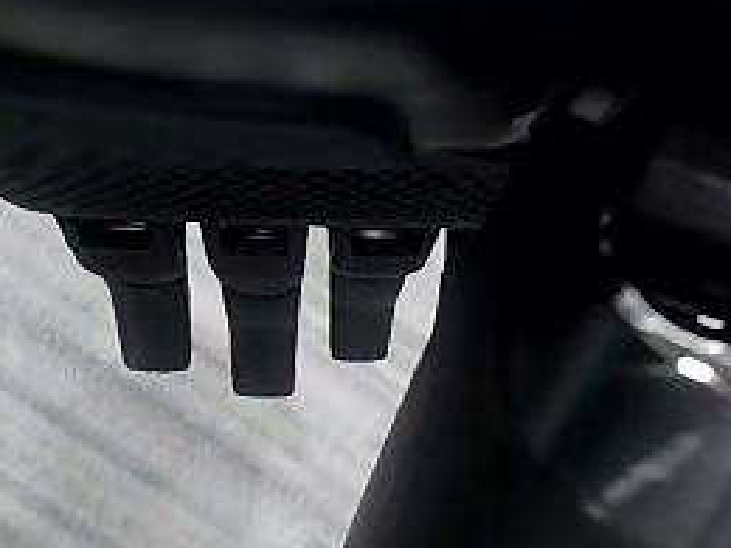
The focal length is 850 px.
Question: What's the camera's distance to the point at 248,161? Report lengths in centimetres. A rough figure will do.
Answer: about 7 centimetres

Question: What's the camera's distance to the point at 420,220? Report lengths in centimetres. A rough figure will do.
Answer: about 9 centimetres

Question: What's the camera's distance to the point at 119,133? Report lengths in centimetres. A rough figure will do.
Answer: about 7 centimetres

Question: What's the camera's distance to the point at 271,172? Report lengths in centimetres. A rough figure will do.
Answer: about 8 centimetres

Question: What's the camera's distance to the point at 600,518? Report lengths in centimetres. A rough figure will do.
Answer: about 6 centimetres

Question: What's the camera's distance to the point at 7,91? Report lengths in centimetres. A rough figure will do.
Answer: about 6 centimetres

